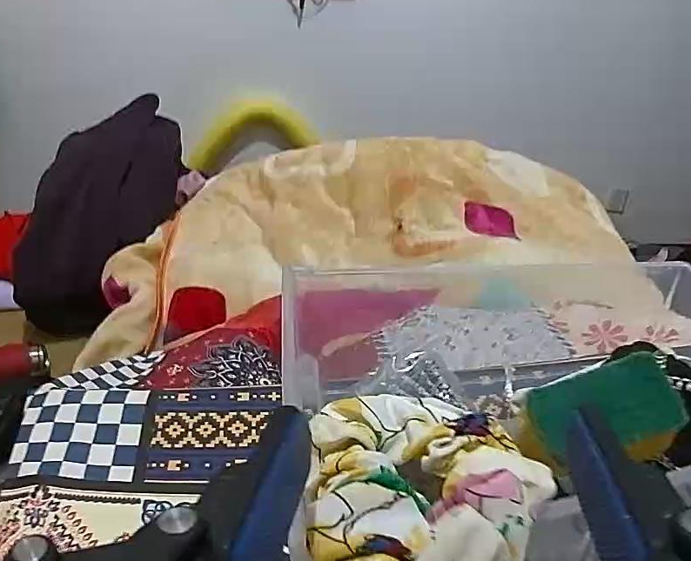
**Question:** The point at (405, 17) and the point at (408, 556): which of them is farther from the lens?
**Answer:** the point at (405, 17)

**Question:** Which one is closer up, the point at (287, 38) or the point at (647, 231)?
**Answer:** the point at (287, 38)

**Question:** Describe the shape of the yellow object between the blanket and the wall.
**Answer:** The visible part is a curved arch.

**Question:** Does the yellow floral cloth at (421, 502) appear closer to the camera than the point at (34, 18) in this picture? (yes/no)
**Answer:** yes

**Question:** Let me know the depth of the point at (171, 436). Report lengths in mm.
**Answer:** roughly 275 millimetres

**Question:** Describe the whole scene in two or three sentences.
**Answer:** A clear plastic container sits in front of the camera, with a crumpled floral fabric item and a green-and-yellow sponge near the gripper's two dark jaws. Patterned patchwork fabric lies to the left, and a large peach-coloured blanket is heaped up behind the container. A dark cloth item and a curved yellow object are further back, near a plain pale wall.

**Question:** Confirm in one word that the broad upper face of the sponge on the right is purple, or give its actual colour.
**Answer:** Green

